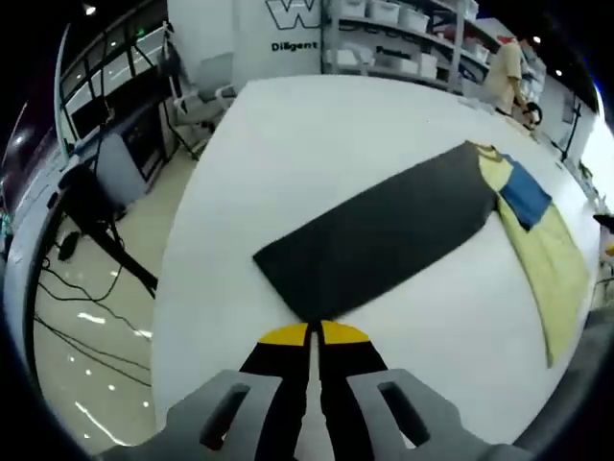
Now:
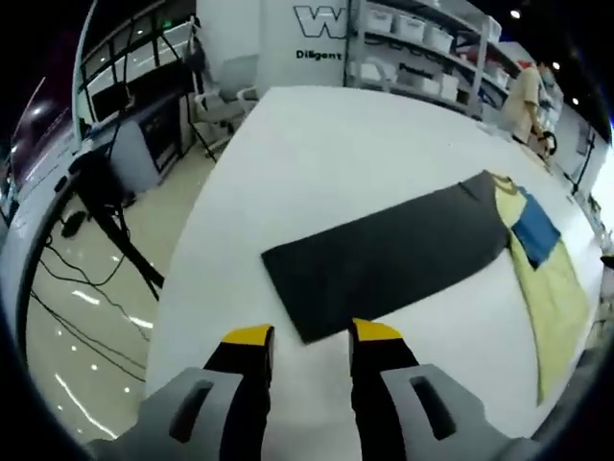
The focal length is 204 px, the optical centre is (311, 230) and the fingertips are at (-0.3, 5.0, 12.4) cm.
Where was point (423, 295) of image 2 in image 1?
[417, 269]
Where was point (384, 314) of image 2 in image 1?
[381, 294]
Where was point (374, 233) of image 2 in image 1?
[361, 214]
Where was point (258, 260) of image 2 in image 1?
[251, 262]
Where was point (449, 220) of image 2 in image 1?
[433, 191]
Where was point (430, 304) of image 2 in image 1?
[426, 277]
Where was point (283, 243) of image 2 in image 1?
[273, 241]
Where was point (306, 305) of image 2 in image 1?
[302, 296]
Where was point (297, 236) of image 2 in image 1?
[286, 231]
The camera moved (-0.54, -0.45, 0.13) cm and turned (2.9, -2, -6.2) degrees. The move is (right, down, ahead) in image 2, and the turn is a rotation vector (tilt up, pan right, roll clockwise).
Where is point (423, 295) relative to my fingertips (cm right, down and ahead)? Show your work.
Match in image 1: (417, 269)
Lens distortion: too large to triangulate
Depth by eye ≈ 15.5 cm
Right of the camera ≈ 10.0 cm
Down from the camera ≈ 5.8 cm
From the fingertips = (right, down, depth) - fingertips = (10.0, 5.8, 15.5) - (-0.3, 5.0, 12.4) = (10.3, 0.8, 3.1) cm
Would closing now pinch that exact spot? no
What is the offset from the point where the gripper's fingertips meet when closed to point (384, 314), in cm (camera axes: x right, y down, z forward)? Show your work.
Match in image 1: (381, 294)
Lens distortion: too large to triangulate
Depth by eye ≈ 14.6 cm
Right of the camera ≈ 5.8 cm
Down from the camera ≈ 6.7 cm
From the fingertips = (right, down, depth) - fingertips = (5.8, 6.7, 14.6) - (-0.3, 5.0, 12.4) = (6.1, 1.7, 2.2) cm
Would closing now pinch that exact spot? no
